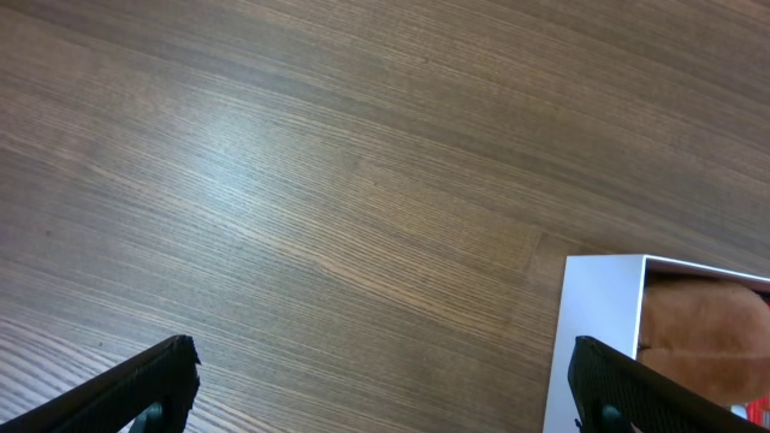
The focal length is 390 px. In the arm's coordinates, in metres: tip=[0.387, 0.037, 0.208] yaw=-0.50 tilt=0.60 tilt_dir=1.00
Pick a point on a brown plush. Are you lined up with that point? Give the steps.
Brown plush: pixel (704, 332)
Spot straight below the gripper: (370, 296)
Offset right in the image ~ 0.211 m
Offset up in the image ~ -0.017 m
Image right, in the arm's axes = (cos(yaw), sin(yaw)) = (cos(-0.50), sin(-0.50)) = (0.878, -0.479)
Image up, in the arm's axes = (-sin(yaw), cos(yaw)) = (0.479, 0.878)
Move = offset right * image right + offset up * image up = 0.211 * (0.878, -0.479) + (-0.017) * (0.479, 0.878) = (0.177, -0.116) m
Goal = tip + move = (0.387, 0.037) + (0.177, -0.116) = (0.564, -0.079) m
Distance to move = sqrt(0.177**2 + (-0.116)**2) = 0.212 m
Lined up (within 0.02 m)? 0.212 >= 0.02, so no
